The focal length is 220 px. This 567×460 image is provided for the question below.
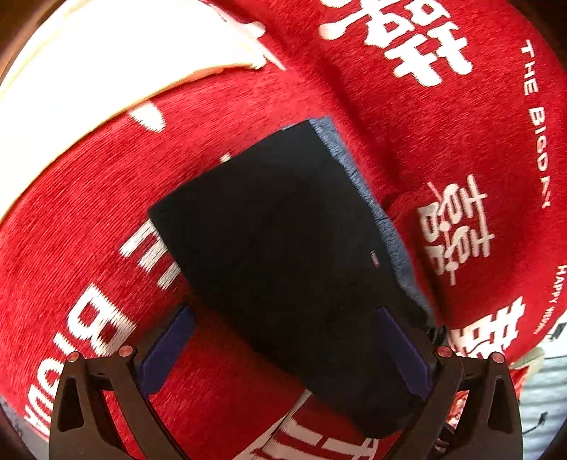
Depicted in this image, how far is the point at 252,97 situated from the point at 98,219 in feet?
0.69

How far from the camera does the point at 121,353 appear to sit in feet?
0.20

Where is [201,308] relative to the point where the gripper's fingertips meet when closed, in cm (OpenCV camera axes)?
(-6.4, 1.7, 2.4)

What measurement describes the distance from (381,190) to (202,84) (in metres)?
0.33

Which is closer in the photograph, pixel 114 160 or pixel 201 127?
pixel 114 160

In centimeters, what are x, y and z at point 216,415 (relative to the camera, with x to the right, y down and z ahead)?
(-6.1, 15.7, 14.3)

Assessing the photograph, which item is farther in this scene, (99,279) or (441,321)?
(441,321)

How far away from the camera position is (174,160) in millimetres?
154

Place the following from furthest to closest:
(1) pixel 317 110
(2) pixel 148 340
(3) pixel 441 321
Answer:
(3) pixel 441 321, (1) pixel 317 110, (2) pixel 148 340

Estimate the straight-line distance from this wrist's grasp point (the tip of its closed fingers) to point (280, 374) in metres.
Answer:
0.12

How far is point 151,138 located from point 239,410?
0.26m

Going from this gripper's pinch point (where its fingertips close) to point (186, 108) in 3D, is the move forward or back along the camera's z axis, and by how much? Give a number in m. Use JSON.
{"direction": "forward", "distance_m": 0.033}

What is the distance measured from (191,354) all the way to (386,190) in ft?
1.29

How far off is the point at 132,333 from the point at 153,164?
128 mm

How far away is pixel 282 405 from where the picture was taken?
0.19 m

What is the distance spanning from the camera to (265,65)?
0.24 meters

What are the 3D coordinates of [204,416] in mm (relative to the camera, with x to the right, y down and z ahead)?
(-71, 153, 135)

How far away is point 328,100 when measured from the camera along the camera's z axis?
0.30 m

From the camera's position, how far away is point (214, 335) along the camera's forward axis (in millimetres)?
158

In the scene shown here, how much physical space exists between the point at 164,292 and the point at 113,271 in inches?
1.63

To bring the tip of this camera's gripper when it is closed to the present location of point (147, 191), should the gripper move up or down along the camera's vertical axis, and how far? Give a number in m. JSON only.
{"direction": "up", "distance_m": 0.072}

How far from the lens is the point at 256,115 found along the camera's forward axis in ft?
0.71

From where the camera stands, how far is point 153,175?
142mm

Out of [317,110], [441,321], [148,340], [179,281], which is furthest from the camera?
[441,321]

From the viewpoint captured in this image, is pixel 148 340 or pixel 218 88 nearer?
pixel 148 340

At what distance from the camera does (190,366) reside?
0.14 m

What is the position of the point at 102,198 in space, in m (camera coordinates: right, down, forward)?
(-0.130, -0.031, 0.113)
